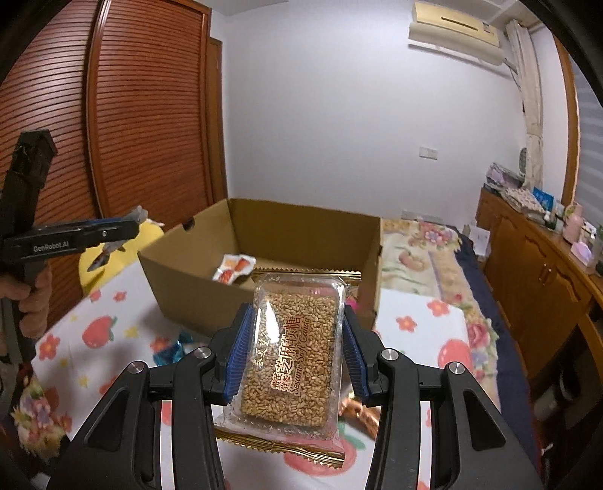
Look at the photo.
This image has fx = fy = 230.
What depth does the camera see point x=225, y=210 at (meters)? 0.449 meters or so.
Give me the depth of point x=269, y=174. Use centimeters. Its depth is about 220.6 centimeters.
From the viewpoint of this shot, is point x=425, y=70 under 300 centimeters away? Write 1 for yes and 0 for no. 1
